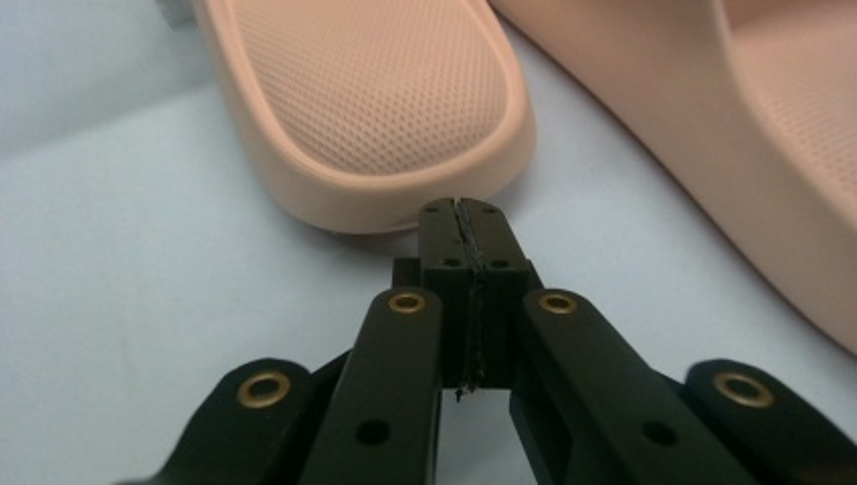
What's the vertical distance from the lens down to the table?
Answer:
113 millimetres
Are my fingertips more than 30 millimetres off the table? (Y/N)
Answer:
N
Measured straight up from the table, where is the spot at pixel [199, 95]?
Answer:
0 millimetres
